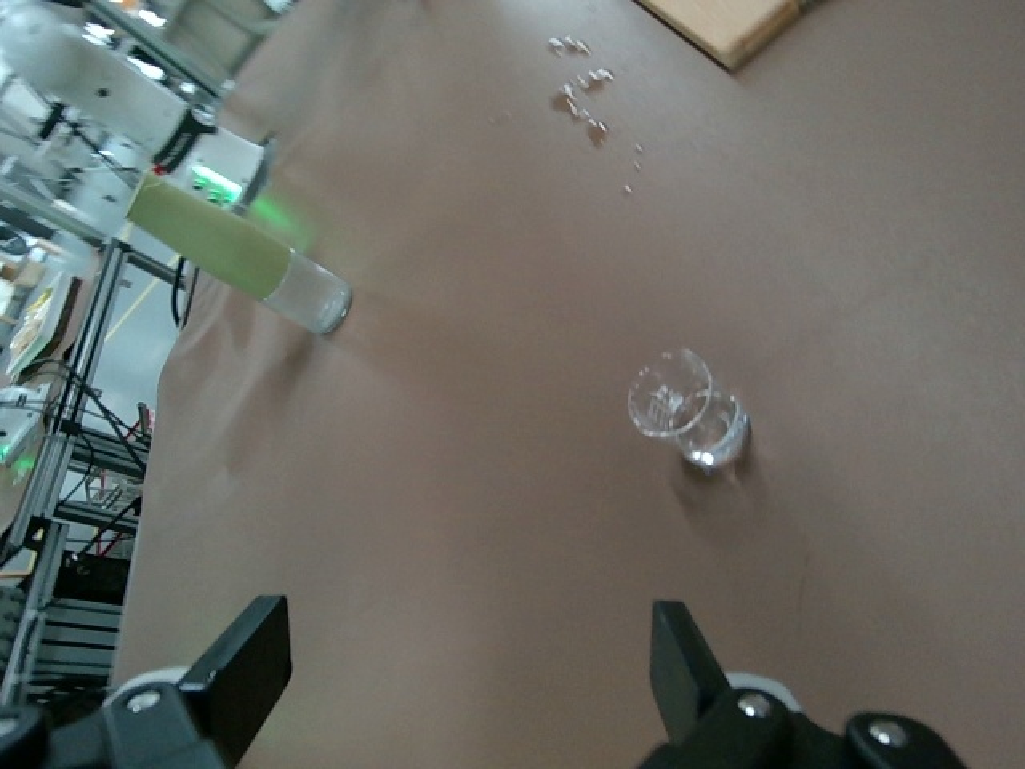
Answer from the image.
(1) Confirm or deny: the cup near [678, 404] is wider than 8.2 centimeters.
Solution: no
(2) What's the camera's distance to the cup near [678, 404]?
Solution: 38.3 centimeters, roughly.
